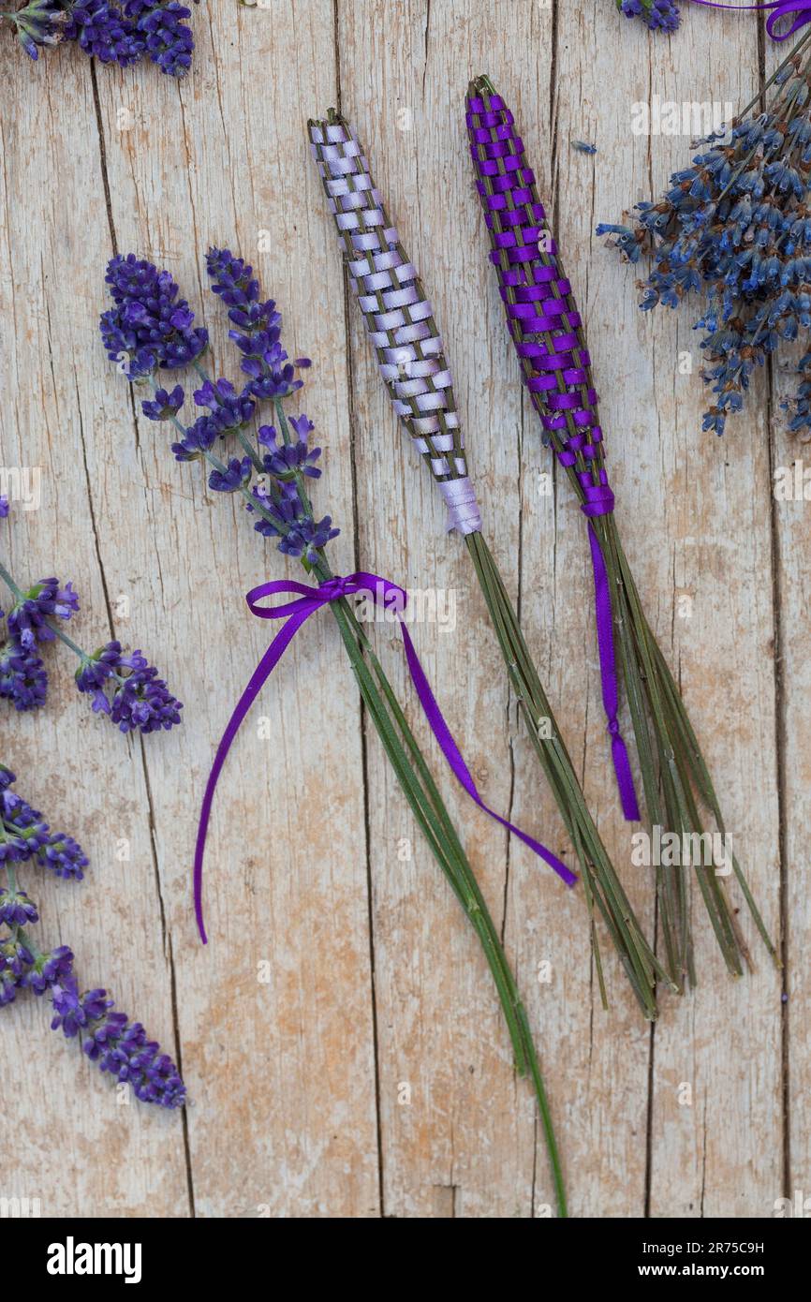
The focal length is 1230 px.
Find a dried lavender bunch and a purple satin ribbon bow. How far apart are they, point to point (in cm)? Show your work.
Dried lavender bunch: pixel (297, 535), depth ≈ 33.1 cm
Purple satin ribbon bow: pixel (274, 657), depth ≈ 34.1 cm
Gap in the image plane ≈ 3.3 cm
Depth gap = 34.1 − 33.1 = 1.0 cm
Total distance = √(gap in the image plane² + depth gap²) = √(3.3² + 1.0²) = 3.4 cm
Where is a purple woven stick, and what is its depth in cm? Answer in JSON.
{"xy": [550, 354], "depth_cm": 33.1}
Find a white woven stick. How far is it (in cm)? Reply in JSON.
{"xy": [396, 314], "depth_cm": 33.3}
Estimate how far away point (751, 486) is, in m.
0.347
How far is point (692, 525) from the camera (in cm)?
34.8
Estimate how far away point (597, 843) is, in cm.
33.9
